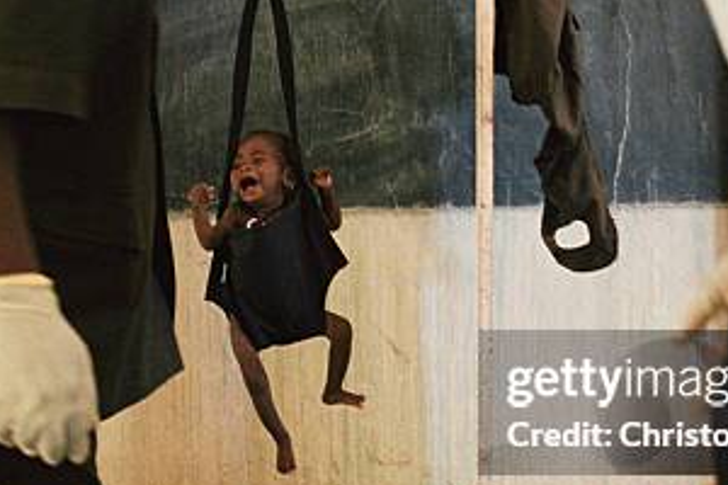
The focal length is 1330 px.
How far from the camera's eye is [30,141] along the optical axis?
3.46 feet

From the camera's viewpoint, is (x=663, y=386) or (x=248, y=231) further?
(x=248, y=231)

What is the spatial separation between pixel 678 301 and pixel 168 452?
111cm

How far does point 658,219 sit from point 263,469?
3.19ft

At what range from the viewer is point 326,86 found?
8.87 feet

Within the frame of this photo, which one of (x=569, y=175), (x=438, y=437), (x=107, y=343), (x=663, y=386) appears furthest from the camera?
(x=438, y=437)

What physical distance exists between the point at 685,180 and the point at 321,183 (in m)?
0.76

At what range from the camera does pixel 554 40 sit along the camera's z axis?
2267mm

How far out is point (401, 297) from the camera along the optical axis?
2.75 meters

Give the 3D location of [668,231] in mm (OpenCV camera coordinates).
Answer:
(623, -22, 2742)

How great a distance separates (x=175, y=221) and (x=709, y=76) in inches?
44.4

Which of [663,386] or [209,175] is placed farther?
[209,175]

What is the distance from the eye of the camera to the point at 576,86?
7.67 feet

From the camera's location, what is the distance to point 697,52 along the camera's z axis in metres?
2.70

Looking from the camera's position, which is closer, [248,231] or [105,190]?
[105,190]

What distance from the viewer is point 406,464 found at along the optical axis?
2.79 meters

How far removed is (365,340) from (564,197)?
0.61 metres

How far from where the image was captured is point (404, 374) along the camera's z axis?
9.08 ft

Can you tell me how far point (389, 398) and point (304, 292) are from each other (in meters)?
0.41

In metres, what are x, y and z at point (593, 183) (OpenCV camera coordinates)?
(0.40, -0.10, 2.35)

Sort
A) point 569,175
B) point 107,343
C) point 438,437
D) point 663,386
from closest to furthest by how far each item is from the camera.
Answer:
1. point 663,386
2. point 107,343
3. point 569,175
4. point 438,437

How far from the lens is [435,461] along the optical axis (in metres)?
2.79

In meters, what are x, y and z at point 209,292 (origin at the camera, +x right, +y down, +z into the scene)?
(-0.29, 0.09, 2.51)
